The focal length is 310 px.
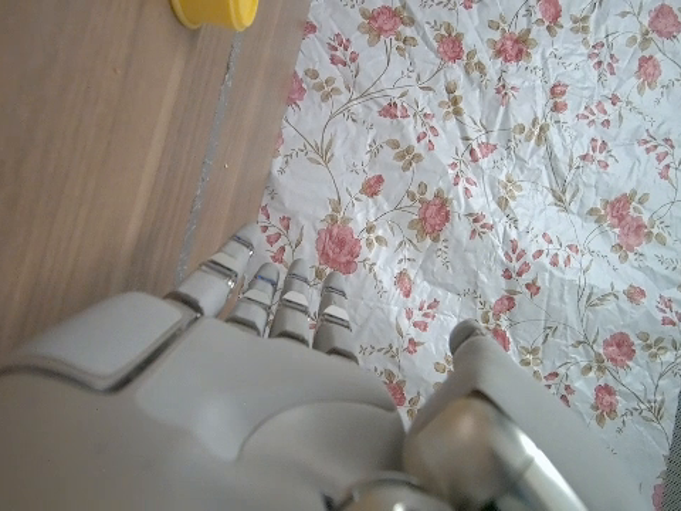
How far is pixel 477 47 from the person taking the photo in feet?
1.936

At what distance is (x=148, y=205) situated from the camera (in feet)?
0.613

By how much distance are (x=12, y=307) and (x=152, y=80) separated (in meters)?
0.121

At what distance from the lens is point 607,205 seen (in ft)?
1.984

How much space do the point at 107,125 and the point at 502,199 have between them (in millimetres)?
590

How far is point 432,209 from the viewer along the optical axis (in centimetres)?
56.1

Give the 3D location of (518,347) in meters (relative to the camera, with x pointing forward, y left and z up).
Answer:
(0.570, -0.311, -0.149)

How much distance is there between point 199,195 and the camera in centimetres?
25.9

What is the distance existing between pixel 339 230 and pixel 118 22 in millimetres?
416

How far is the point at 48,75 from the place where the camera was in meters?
0.108

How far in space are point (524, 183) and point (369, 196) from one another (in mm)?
281

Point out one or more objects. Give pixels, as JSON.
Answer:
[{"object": "yellow lid", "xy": [216, 12]}]

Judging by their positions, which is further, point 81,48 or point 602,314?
point 602,314

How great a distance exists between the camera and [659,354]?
0.595m

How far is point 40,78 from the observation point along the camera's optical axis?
0.342 feet

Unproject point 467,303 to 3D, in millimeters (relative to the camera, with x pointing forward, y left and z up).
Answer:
(562, -220, -77)

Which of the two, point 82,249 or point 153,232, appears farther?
point 153,232

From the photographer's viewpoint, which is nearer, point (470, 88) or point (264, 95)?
point (264, 95)
